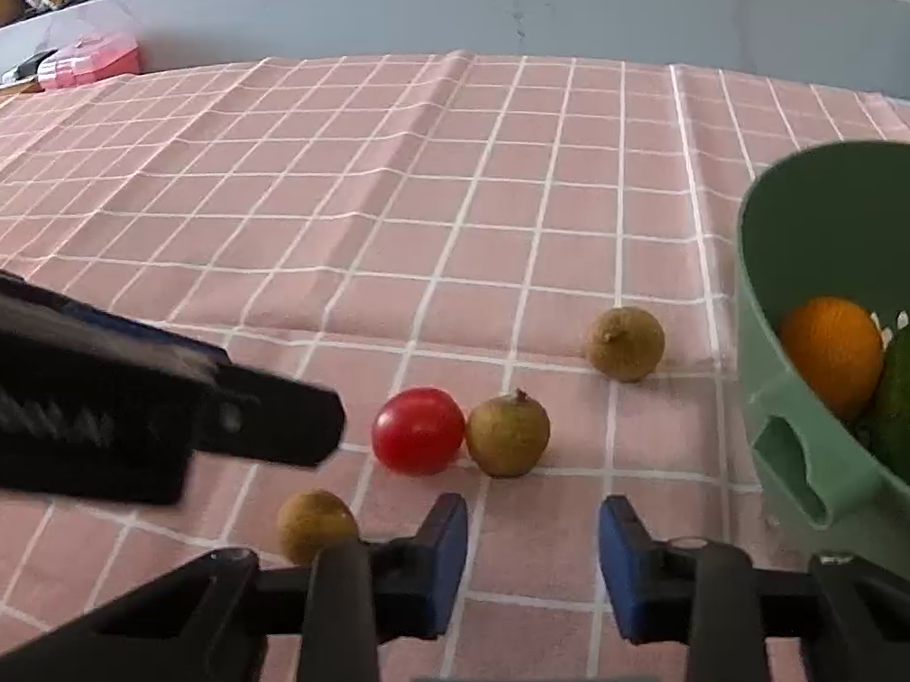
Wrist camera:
Rotate the picture 270 degrees clockwise. Does the yellow-green fruit @ x=312, y=521 end up below or above the brown fruit @ x=508, y=432?
Below
If the brown fruit @ x=508, y=432 and the yellow-green fruit @ x=312, y=521 were packed in a box in reverse order from how the photo shows them, which side would the yellow-green fruit @ x=312, y=521 be on, left or right?
Right
